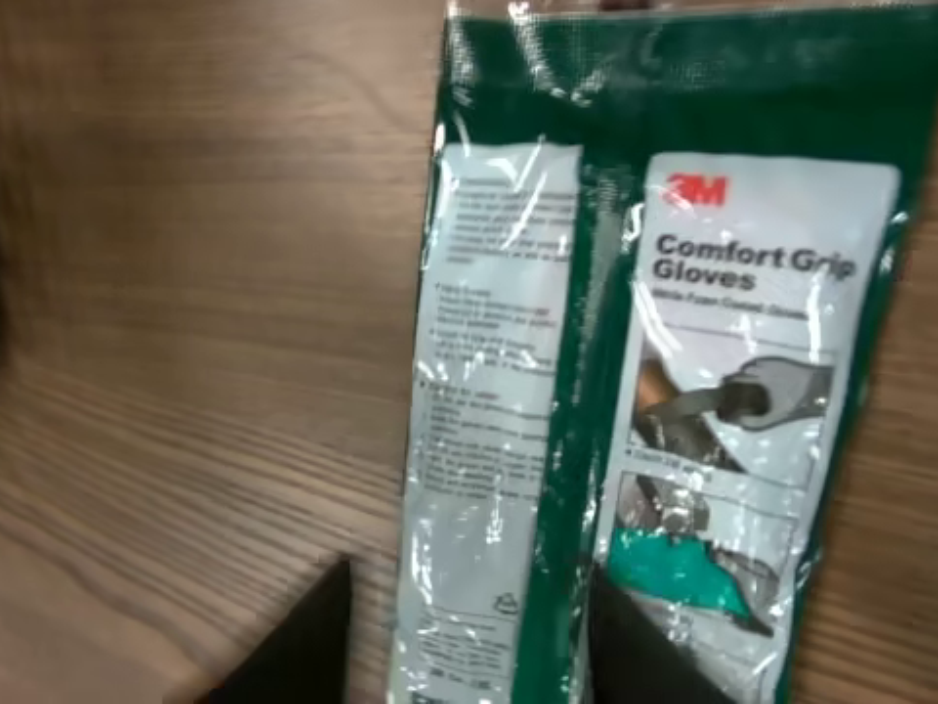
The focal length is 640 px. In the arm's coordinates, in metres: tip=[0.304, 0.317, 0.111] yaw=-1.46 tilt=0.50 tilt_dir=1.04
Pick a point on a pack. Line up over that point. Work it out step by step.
Pack: pixel (671, 335)
Where the gripper would land: (620, 414)
Error right in the picture ≈ 0.014 m
Error up in the picture ≈ 0.026 m
Picture right, in the arm's axes = (cos(yaw), sin(yaw)) = (cos(-1.46), sin(-1.46)) = (0.111, -0.994)
Picture up, in the arm's axes = (-sin(yaw), cos(yaw)) = (0.994, 0.111)
Move = error right · picture right + error up · picture up = 0.014 · (0.111, -0.994) + 0.026 · (0.994, 0.111) = (0.027, -0.011) m
New position = tip + move = (0.304, 0.317) + (0.027, -0.011) = (0.331, 0.306) m
Length of the move = √(0.027² + (-0.011)²) = 0.029 m
Lined up already (within 0.02 m)? 0.029 ≥ 0.02, so no
